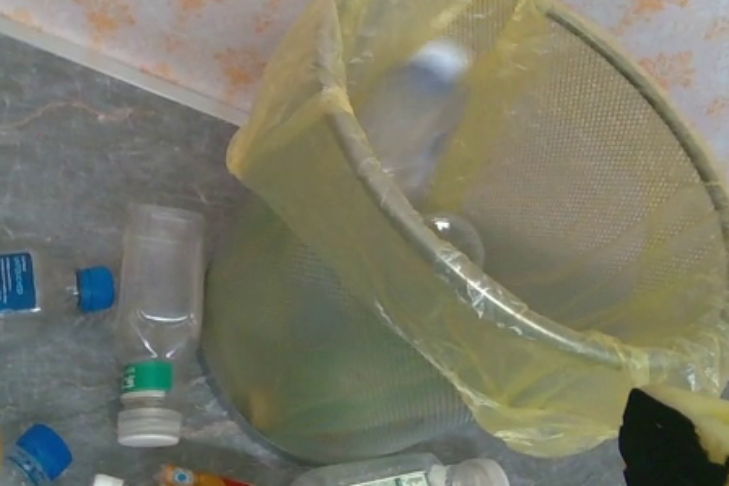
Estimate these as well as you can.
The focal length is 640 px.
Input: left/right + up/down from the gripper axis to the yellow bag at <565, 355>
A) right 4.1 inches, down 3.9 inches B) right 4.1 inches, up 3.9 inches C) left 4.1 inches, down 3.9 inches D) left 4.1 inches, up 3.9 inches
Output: A
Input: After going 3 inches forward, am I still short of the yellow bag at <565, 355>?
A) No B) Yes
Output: B
